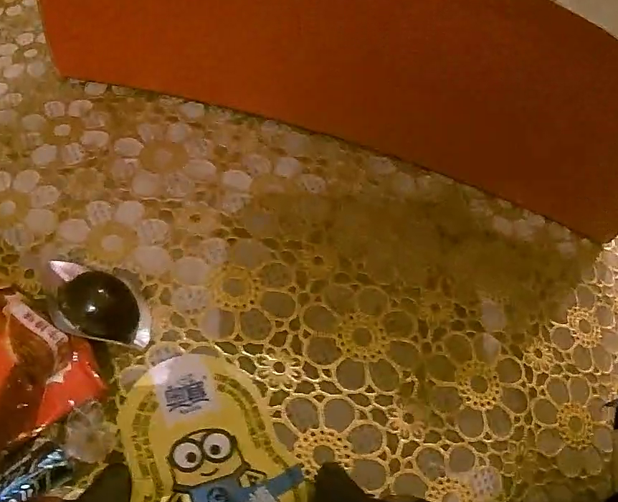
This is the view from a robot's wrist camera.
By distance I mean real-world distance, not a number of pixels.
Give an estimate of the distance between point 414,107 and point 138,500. 167 mm
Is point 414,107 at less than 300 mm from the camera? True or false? true
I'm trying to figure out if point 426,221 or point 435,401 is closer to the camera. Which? point 435,401
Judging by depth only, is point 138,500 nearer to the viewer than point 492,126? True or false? true
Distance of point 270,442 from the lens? 144 mm
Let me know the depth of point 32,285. 173 mm
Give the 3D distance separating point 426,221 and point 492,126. 49 mm
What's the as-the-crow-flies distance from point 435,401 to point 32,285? 149 mm
